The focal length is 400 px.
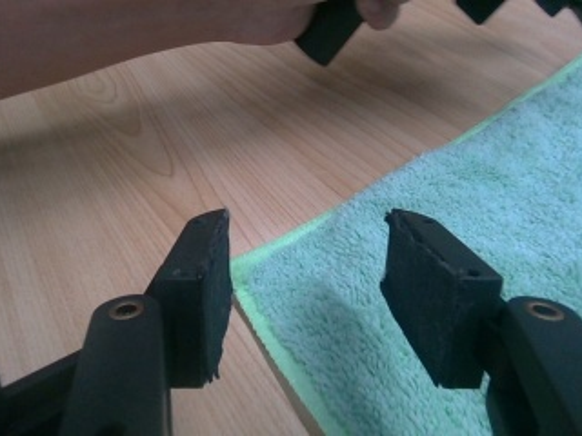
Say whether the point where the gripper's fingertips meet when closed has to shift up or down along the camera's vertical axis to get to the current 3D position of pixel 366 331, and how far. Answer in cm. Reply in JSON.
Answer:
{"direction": "down", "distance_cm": 3.3}

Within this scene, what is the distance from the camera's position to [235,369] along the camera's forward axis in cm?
12.9

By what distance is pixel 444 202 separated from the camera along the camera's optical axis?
6.73 inches

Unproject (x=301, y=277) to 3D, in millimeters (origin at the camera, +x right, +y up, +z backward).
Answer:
(4, -22, -150)

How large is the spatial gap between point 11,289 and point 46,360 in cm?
3.7

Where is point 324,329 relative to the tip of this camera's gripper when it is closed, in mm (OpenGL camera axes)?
(7, -32, -25)

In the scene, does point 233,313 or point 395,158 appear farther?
point 395,158

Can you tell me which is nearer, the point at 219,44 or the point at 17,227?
the point at 17,227

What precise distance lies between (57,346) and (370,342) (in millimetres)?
109

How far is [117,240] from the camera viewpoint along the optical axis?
0.533ft

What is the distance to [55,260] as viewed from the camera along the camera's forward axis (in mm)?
157

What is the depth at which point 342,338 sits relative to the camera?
135 millimetres

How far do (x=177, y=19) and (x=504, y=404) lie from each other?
0.568 feet

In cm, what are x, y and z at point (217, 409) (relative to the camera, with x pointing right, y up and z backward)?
(-2.3, -6.0, -12.2)

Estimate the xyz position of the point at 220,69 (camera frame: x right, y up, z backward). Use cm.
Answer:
(-4.3, 9.0, -23.9)

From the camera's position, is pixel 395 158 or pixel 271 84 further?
pixel 271 84

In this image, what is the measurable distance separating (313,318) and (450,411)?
5.0cm

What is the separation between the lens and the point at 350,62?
240 millimetres

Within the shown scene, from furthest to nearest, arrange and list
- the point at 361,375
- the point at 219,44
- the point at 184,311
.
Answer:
the point at 219,44 > the point at 361,375 > the point at 184,311

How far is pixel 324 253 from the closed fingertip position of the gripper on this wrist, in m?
0.046

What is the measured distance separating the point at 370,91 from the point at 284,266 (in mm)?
122

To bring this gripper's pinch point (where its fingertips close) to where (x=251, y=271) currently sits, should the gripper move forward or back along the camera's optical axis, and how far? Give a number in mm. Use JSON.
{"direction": "forward", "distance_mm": 39}

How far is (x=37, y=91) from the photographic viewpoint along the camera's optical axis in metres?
0.233

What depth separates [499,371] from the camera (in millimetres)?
67

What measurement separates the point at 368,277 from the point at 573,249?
8.1cm

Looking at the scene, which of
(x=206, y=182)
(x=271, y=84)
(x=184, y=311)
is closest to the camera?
(x=184, y=311)

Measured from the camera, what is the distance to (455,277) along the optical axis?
71mm
